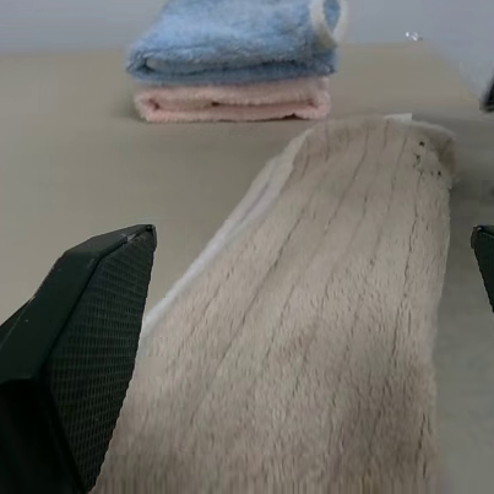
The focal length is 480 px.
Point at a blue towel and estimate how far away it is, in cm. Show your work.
Location: (270, 27)
Edges: (143, 37), (343, 23)
Span in pixels = sqrt((343 - 143)**2 + (37 - 23)**2) = 200 px
Actual span ~ 14.8 cm
Distance = focal length * actual span / span in pixels = 480 * 14.8 / 200 = 35.5 cm
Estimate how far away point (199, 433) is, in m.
0.13
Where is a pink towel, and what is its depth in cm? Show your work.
Location: (303, 98)
Edges: (138, 108), (329, 97)
Span in pixels = sqrt((329 - 138)**2 + (108 - 97)**2) = 191 px
Actual span ~ 15.0 cm
Distance = focal length * actual span / span in pixels = 480 * 15.0 / 191 = 37.7 cm
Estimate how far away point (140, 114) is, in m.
0.40
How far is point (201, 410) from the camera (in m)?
0.14
